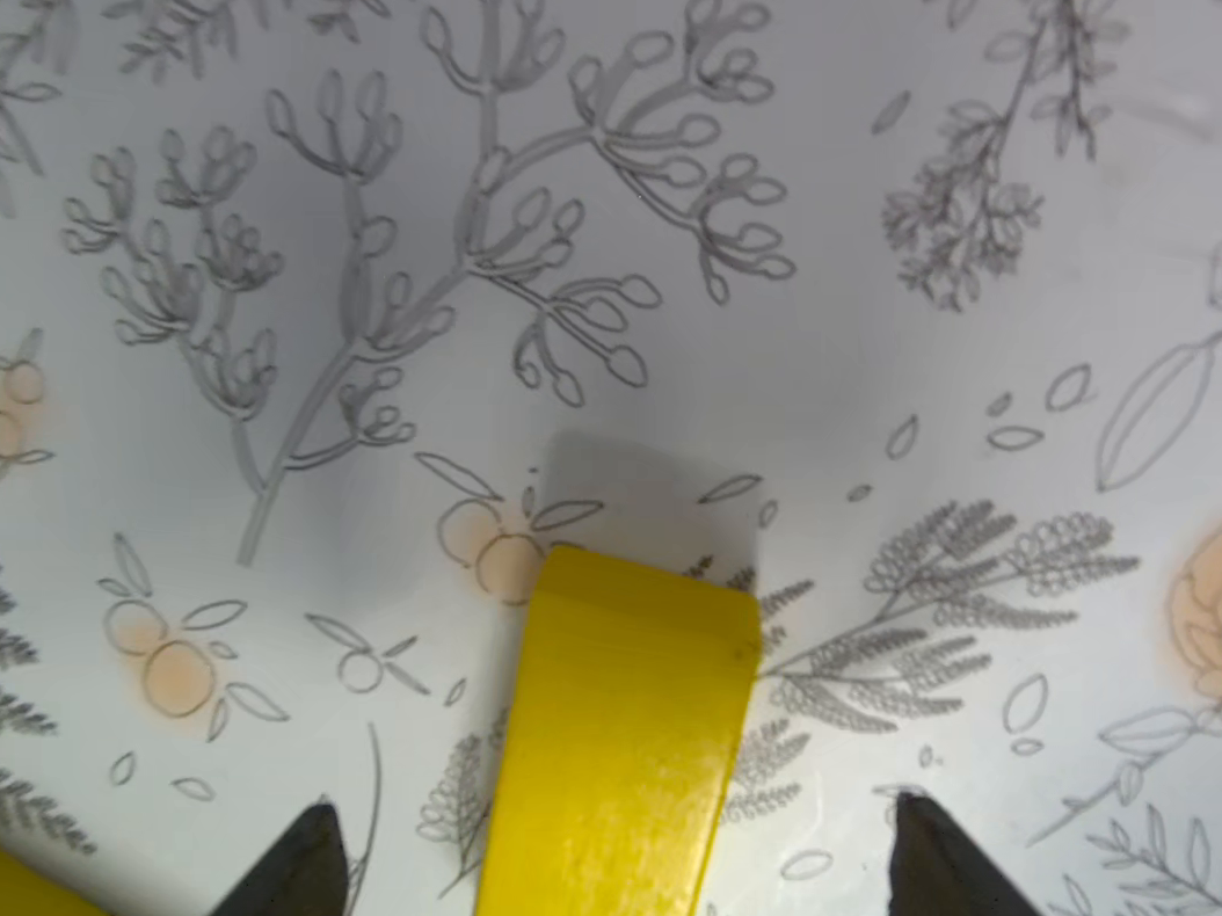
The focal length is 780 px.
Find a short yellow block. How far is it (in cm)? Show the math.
Position in the image: (625, 663)
Opposite edges: (501, 770), (718, 825)
Size in the image = √((718 - 501)² + (825 - 770)²) = 224 px
Real size ≈ 3.0 cm
Depth = focal length · real size / size in the image = 780 · 3.0 / 224 = 10.4 cm
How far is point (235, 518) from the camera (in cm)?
11.9
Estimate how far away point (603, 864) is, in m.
0.107
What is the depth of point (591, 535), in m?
0.114
